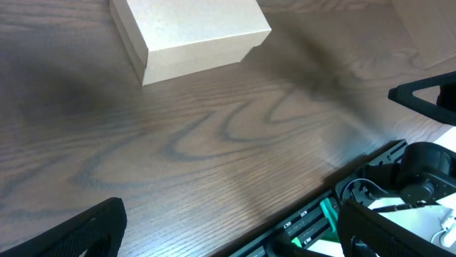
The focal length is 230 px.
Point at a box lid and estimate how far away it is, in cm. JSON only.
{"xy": [181, 31], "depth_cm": 28.6}
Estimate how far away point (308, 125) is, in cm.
47.2
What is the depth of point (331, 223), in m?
0.398
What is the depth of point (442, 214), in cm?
57.9
